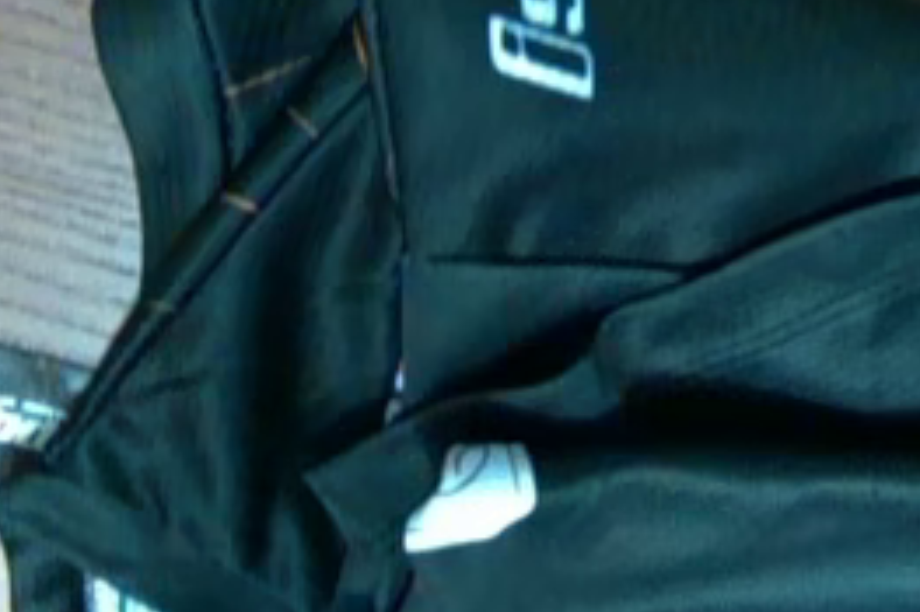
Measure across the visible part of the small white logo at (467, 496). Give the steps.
True span ~ 1.9 cm
Edges: (424, 505), (537, 482)
Span in the image = sqrt((537 - 424)**2 + (505 - 482)**2) = 115 px
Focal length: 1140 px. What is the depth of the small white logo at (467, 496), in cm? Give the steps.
Distance = focal length * true span / span in the image = 1140 * 1.9 / 115 = 18.8 cm
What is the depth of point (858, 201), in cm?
17.1
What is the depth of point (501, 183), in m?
0.166
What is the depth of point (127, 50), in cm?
17.0
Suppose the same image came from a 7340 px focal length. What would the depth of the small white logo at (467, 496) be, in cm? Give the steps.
Distance = focal length * true span / span in the image = 7340 * 1.9 / 115 = 121.3 cm
